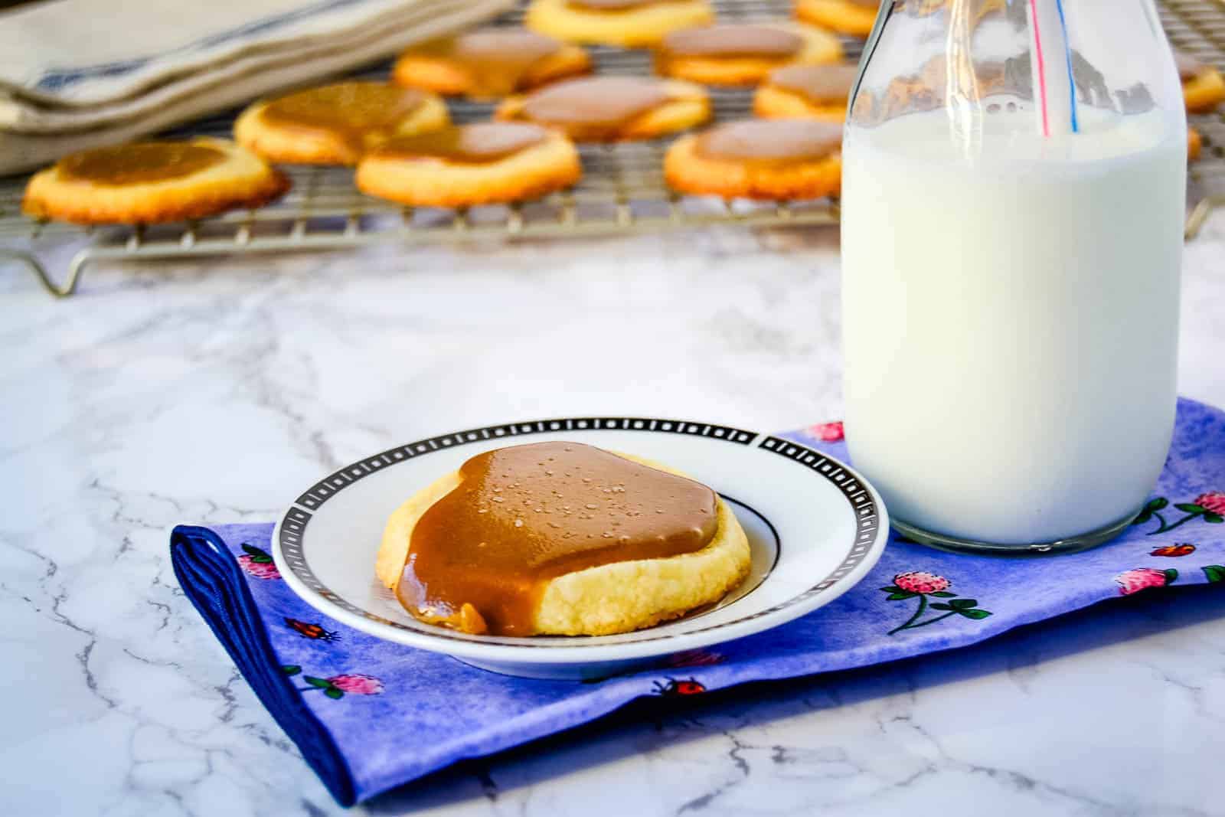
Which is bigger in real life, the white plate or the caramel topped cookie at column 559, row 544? The white plate.
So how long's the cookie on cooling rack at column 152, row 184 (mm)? 91 millimeters.
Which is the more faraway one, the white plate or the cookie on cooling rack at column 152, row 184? The cookie on cooling rack.
